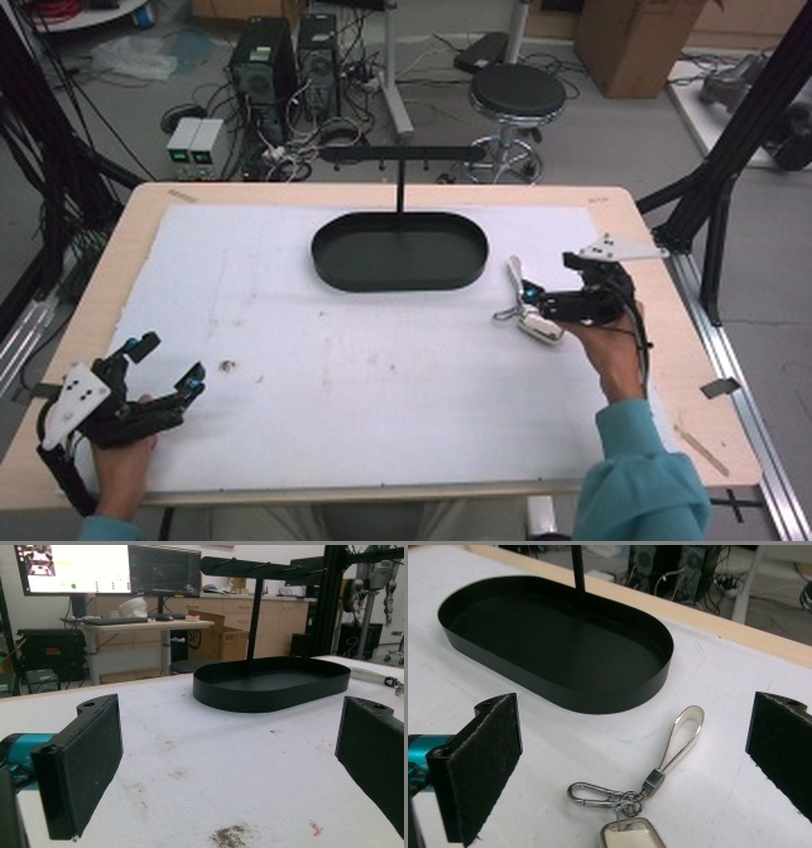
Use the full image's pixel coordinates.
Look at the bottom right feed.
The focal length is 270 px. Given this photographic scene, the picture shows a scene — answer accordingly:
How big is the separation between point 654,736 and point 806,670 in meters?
0.201

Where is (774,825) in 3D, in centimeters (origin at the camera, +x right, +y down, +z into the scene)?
(11.3, 8.9, 19.0)

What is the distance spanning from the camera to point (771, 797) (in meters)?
0.204

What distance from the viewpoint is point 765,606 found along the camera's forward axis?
1743 millimetres

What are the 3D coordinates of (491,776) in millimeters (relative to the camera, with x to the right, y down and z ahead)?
(-34, 23, 77)

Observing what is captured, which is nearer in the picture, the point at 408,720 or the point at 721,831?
the point at 721,831

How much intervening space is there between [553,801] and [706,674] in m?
0.202

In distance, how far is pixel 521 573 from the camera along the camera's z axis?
0.458 metres

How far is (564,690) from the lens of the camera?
239 millimetres

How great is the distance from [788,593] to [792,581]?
0.239 m

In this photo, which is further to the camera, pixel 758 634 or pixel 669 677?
pixel 758 634

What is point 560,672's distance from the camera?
0.942ft

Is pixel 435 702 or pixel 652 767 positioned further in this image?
pixel 435 702

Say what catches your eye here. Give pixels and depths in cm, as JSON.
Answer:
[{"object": "keychain", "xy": [649, 791], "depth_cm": 19.2}]

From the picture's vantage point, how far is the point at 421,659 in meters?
0.296

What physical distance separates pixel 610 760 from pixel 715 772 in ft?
0.271

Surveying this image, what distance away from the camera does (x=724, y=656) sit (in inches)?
12.53

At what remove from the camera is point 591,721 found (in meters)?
0.247
